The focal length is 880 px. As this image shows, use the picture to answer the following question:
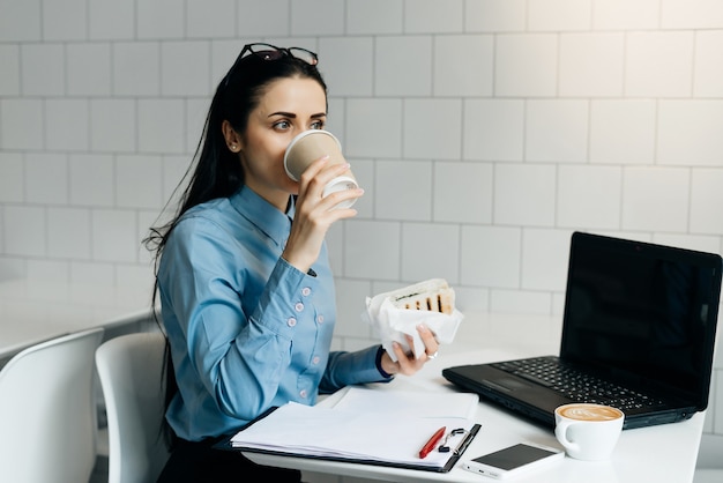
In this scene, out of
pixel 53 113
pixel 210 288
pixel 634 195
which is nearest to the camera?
pixel 210 288

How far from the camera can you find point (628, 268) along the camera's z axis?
1492mm

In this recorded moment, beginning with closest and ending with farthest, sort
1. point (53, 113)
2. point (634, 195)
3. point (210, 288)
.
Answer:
point (210, 288)
point (634, 195)
point (53, 113)

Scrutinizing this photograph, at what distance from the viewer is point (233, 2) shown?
8.13 ft

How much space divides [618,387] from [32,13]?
2.12m

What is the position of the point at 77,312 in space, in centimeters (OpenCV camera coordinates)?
(-72, 18, 224)

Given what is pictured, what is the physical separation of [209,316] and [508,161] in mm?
1201

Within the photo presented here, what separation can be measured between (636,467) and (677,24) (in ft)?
4.47

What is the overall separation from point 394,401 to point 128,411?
48 centimetres

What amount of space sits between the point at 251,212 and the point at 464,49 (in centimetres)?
101

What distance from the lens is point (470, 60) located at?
230 centimetres

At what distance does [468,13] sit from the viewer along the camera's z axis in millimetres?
2291

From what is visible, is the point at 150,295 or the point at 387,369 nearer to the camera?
the point at 387,369

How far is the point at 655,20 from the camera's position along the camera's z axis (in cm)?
216

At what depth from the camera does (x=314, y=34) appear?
242 centimetres

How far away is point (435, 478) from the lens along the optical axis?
1085 millimetres

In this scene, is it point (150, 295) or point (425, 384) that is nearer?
point (425, 384)

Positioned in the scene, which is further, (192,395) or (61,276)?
(61,276)

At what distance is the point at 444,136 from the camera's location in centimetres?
235

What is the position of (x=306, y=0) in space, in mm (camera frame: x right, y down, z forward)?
(-151, -663, 2416)

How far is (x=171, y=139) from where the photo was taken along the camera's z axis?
258 centimetres

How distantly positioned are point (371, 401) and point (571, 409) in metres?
0.34

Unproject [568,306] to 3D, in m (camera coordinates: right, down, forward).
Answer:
(0.38, 0.12, 1.62)
